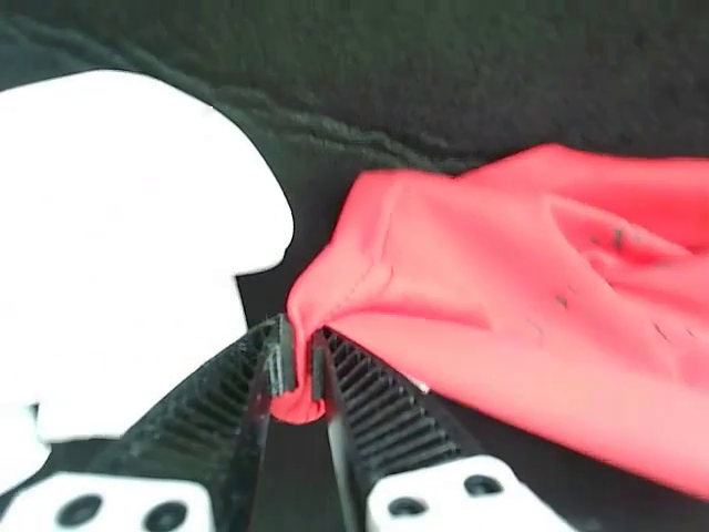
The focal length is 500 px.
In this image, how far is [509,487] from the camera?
0.253ft

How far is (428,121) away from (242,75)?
0.082 meters

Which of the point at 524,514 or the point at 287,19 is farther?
the point at 287,19

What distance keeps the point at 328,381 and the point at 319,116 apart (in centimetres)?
13.5

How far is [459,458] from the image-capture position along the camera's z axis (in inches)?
3.34

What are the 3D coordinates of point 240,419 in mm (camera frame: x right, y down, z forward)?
(-22, 30, 95)

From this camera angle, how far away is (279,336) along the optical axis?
0.417 feet

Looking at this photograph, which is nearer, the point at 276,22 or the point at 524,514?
the point at 524,514

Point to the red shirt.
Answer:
[532,300]

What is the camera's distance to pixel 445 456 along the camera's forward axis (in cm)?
8.7

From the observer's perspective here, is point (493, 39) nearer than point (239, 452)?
No

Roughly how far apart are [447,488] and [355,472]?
16 millimetres

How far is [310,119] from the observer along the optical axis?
21.6 cm

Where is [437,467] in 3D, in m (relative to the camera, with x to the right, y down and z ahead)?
(0.014, 0.033, 0.082)

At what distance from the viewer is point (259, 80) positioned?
8.46 inches

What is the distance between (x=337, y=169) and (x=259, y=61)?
0.056m

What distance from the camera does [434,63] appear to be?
20.8 centimetres

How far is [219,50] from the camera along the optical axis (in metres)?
0.214
